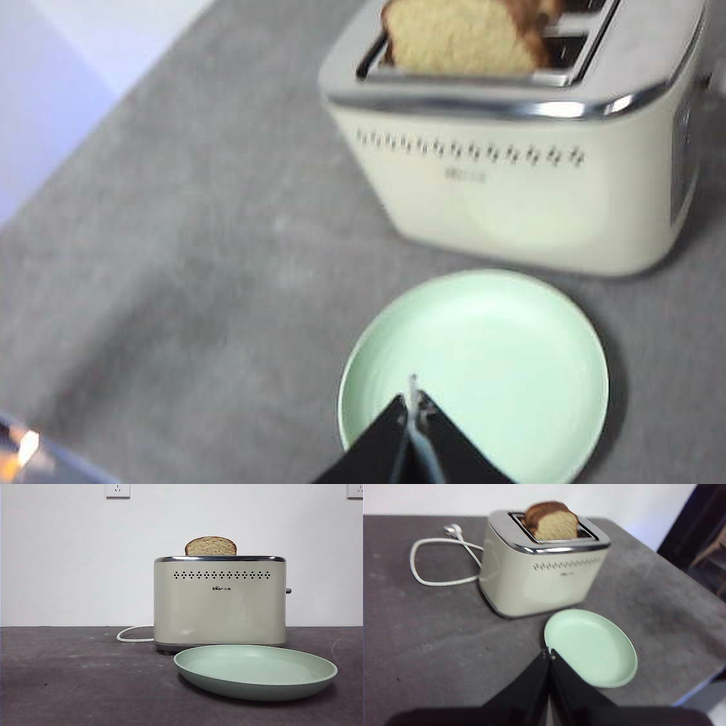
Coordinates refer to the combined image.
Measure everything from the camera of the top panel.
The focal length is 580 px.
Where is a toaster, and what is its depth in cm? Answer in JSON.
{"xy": [532, 184], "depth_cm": 37.5}
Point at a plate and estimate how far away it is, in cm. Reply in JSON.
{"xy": [486, 364], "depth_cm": 44.8}
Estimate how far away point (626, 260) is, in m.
0.415
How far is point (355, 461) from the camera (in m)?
0.097
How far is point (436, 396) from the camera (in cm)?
44.3
